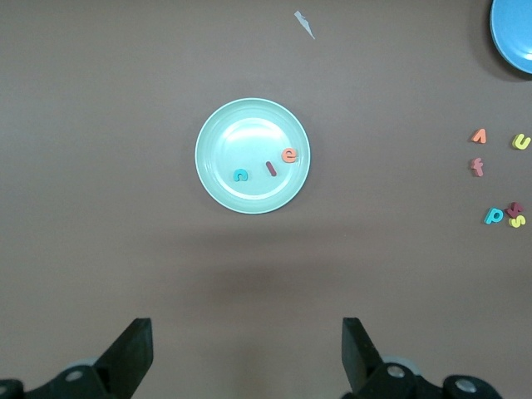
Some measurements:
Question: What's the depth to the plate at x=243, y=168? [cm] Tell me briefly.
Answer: The z-distance from the camera to the plate at x=243, y=168 is 57.4 centimeters.

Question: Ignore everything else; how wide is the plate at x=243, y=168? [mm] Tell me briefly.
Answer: The plate at x=243, y=168 measures 197 millimeters across.

